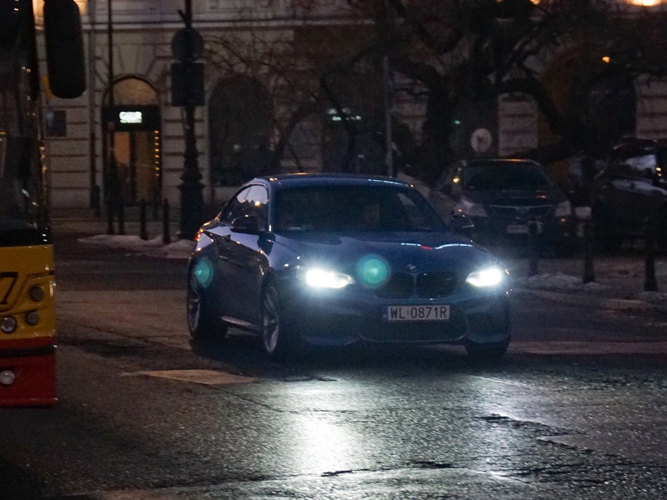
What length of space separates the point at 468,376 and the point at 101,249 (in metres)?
22.7

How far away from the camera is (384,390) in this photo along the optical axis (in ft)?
41.4

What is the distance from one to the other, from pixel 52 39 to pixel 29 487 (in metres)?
2.33

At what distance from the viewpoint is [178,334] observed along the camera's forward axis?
17302mm

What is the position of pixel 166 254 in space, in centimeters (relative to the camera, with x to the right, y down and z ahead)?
(-307, 8, 3372)

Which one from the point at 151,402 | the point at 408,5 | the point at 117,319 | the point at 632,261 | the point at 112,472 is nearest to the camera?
the point at 112,472

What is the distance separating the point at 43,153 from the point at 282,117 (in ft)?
130

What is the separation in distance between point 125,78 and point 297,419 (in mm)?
43739

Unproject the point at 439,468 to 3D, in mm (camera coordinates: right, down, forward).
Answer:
(537, 1106, 9226)

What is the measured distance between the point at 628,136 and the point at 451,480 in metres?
38.1

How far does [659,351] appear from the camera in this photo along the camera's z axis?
15693mm

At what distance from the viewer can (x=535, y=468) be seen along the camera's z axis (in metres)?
9.24

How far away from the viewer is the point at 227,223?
16.3m

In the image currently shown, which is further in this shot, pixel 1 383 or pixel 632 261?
pixel 632 261

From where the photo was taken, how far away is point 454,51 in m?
38.3

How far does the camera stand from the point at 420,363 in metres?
14.6

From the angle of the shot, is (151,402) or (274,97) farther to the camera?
(274,97)

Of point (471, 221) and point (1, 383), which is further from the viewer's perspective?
point (471, 221)

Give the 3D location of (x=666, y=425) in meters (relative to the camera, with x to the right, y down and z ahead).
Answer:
(1.97, 1.04, 10.81)

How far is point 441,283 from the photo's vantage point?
46.6ft

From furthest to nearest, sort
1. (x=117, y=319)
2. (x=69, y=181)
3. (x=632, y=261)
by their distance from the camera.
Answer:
1. (x=69, y=181)
2. (x=632, y=261)
3. (x=117, y=319)

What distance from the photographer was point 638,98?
5029cm

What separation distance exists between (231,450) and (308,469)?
0.86 metres
